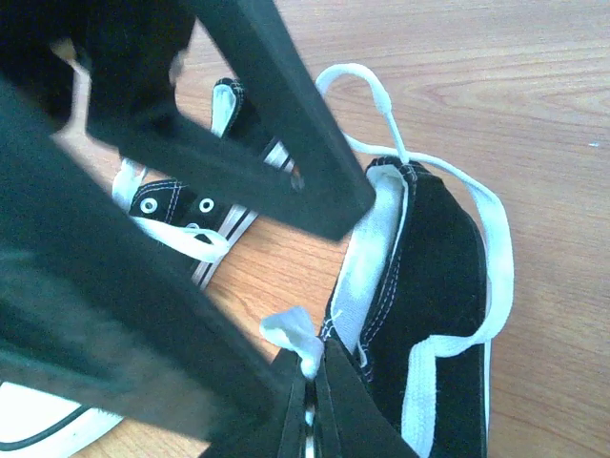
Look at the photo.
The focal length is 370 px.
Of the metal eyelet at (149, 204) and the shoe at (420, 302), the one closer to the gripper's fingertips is the shoe.
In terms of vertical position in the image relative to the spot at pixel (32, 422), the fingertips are further up.
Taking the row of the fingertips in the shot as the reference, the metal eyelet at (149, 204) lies above it.
